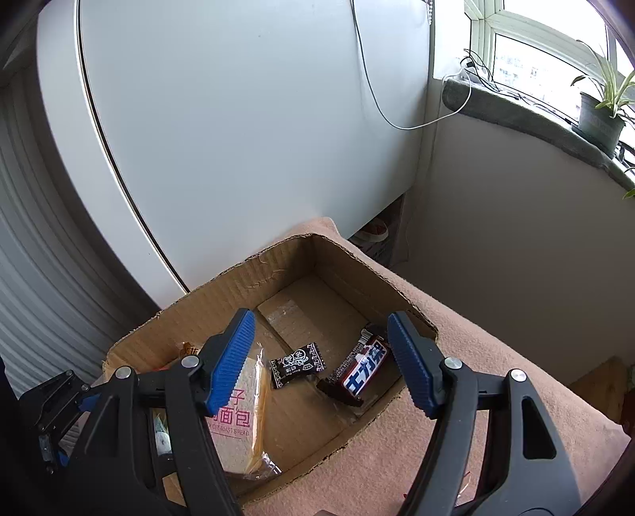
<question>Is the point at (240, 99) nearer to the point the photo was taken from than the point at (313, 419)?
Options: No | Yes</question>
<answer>No</answer>
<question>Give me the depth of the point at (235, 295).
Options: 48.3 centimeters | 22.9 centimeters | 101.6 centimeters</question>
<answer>22.9 centimeters</answer>
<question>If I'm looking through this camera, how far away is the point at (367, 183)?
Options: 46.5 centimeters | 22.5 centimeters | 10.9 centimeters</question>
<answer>46.5 centimeters</answer>
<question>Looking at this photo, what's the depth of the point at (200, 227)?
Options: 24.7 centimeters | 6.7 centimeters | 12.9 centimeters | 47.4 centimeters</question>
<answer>24.7 centimeters</answer>
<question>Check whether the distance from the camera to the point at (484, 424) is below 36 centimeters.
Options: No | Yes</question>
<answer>Yes</answer>
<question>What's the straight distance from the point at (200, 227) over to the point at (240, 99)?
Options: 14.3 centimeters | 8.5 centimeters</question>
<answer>14.3 centimeters</answer>
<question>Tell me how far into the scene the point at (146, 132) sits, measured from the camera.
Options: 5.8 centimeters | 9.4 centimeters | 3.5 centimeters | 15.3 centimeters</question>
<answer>15.3 centimeters</answer>
